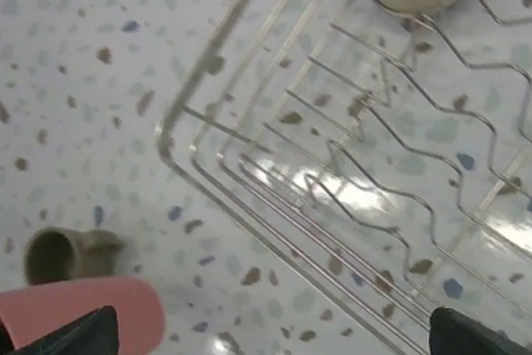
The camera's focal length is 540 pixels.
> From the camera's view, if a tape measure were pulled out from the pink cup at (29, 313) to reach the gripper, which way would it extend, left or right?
right
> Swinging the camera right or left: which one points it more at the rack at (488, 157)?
right
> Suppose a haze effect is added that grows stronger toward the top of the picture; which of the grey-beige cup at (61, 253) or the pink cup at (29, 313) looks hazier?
the grey-beige cup
